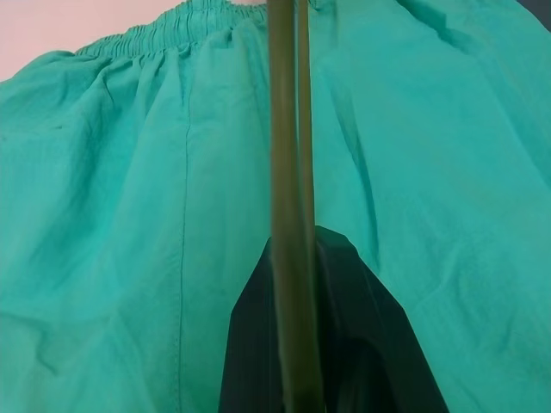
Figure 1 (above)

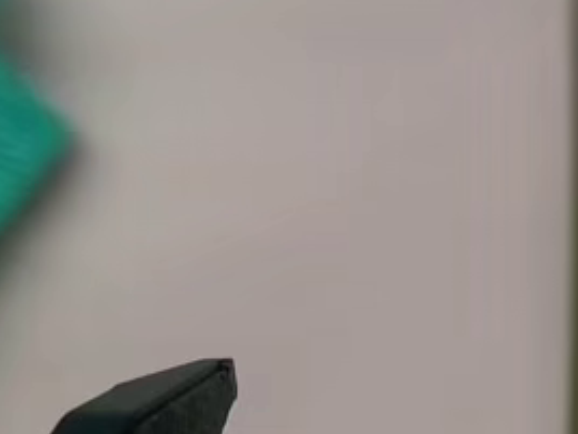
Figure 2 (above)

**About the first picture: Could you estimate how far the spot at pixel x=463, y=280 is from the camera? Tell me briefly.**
The depth of the spot at pixel x=463, y=280 is 11.9 centimeters.

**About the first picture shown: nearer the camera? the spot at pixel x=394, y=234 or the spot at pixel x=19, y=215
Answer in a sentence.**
Out of the spot at pixel x=394, y=234 and the spot at pixel x=19, y=215, closest to the camera is the spot at pixel x=394, y=234.

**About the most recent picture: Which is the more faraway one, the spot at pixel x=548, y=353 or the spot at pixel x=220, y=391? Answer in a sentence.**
Of the spot at pixel x=548, y=353 and the spot at pixel x=220, y=391, the one sitting further away is the spot at pixel x=548, y=353.

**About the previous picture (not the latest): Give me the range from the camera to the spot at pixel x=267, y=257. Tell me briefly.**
The spot at pixel x=267, y=257 sits 8.1 centimeters from the camera.

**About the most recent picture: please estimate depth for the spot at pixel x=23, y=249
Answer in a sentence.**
In camera coordinates, the spot at pixel x=23, y=249 has a depth of 18.5 centimeters.

